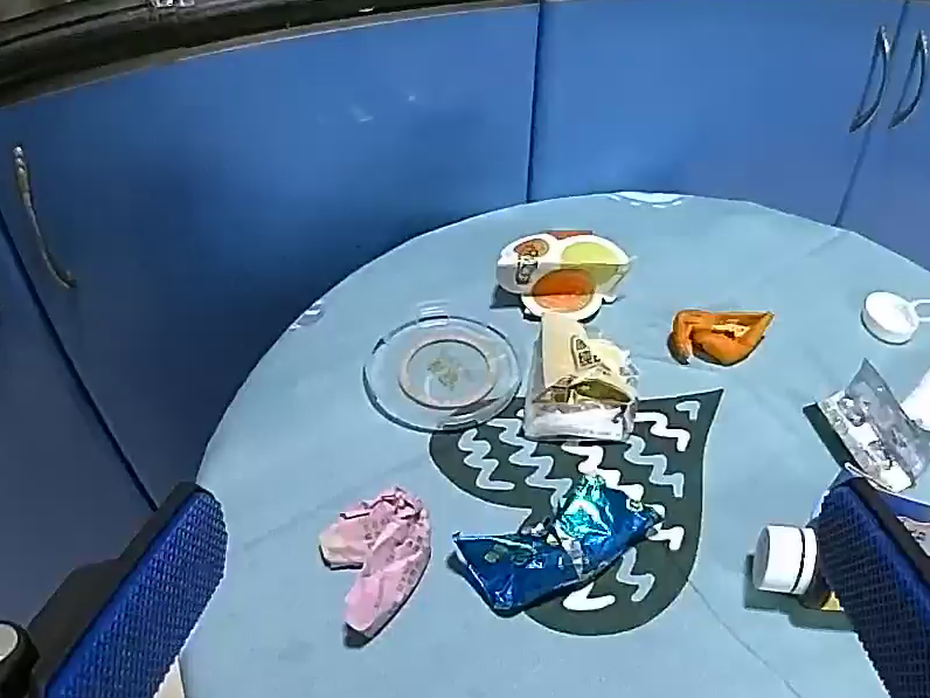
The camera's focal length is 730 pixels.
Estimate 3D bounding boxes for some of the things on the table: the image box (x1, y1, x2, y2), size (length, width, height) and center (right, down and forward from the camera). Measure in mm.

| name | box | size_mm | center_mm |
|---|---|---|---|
| pink cloth | [318, 486, 431, 638] | [56, 49, 28] | [-36, 93, 307] |
| blue foil wrapper | [454, 475, 654, 615] | [83, 43, 17] | [41, 89, 318] |

